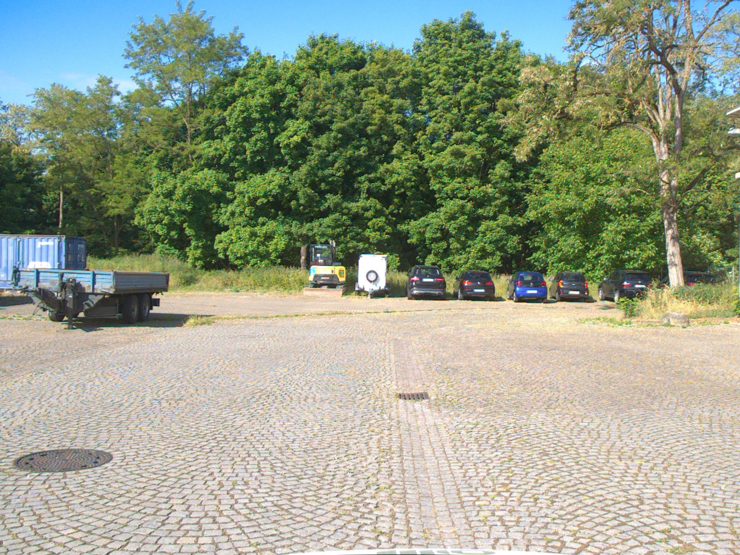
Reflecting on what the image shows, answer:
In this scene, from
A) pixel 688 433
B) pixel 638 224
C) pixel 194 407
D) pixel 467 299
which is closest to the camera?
pixel 688 433

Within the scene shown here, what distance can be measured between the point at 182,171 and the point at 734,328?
43943 millimetres

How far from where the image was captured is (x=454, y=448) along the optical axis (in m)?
6.89

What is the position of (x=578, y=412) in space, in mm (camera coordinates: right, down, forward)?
(2365, 1465, 8403)

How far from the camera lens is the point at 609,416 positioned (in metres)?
8.04

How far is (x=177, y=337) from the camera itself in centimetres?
1773

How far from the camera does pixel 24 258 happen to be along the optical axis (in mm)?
35122

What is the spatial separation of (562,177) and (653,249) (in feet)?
22.8

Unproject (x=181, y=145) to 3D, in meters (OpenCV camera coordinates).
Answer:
(-12.76, -8.51, 51.07)

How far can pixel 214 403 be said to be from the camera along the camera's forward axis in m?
8.80

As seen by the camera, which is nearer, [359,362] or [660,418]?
[660,418]

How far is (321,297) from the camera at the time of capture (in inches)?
1480

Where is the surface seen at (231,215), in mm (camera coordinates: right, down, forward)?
(-9007, -3863, 49045)

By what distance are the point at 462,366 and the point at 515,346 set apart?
297cm

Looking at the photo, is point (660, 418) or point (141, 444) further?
point (660, 418)

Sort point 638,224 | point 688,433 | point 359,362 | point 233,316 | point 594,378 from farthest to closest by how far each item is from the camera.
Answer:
point 638,224, point 233,316, point 359,362, point 594,378, point 688,433

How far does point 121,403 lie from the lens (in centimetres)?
886

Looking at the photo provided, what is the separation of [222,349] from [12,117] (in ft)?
230

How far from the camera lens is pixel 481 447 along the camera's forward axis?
6.91 meters

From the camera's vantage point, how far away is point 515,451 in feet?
22.0

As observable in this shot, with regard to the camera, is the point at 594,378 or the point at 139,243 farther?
the point at 139,243

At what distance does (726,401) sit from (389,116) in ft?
143

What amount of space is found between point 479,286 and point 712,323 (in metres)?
16.6
